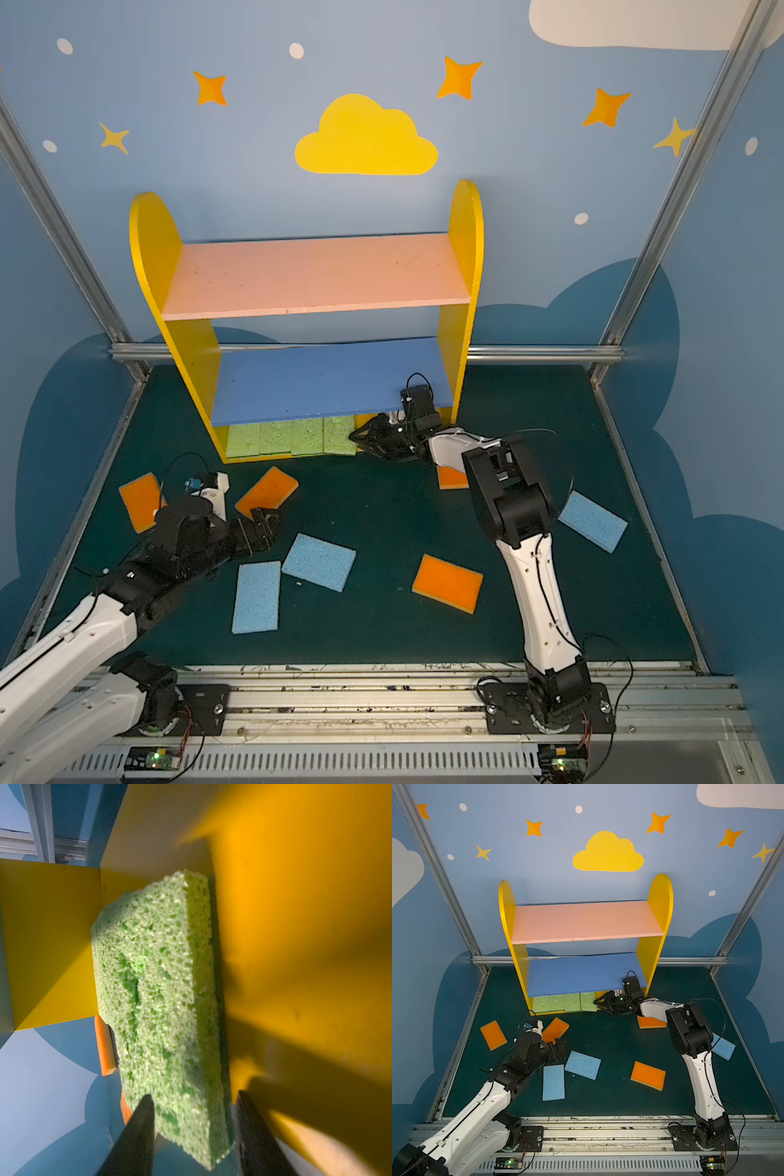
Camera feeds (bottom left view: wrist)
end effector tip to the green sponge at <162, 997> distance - 1.8 in
